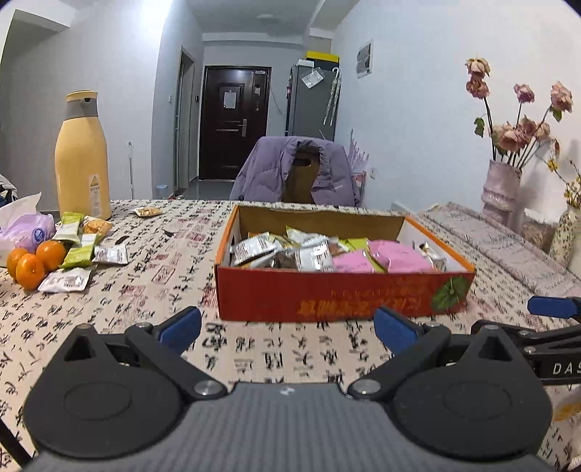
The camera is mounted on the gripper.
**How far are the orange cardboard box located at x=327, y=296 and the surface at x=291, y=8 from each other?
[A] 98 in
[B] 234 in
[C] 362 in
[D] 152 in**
[D] 152 in

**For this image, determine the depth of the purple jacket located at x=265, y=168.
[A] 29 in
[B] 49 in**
[B] 49 in

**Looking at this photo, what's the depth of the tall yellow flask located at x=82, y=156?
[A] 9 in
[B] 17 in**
[B] 17 in

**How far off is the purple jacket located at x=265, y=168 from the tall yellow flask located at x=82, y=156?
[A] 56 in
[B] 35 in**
[B] 35 in

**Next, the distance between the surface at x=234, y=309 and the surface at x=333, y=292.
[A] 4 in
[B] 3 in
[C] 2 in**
[A] 4 in

